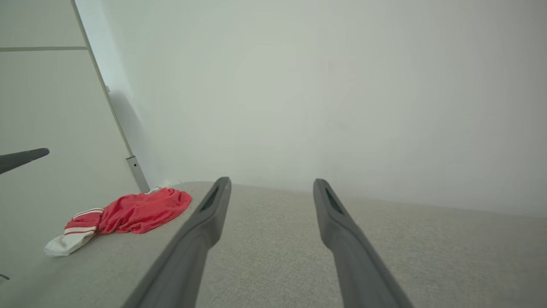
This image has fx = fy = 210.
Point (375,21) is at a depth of 45 centimetres.
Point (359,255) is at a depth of 6 centimetres.
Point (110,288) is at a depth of 26 centimetres.
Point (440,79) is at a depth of 43 centimetres.
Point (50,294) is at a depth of 27 centimetres.
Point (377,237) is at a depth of 26 centimetres.
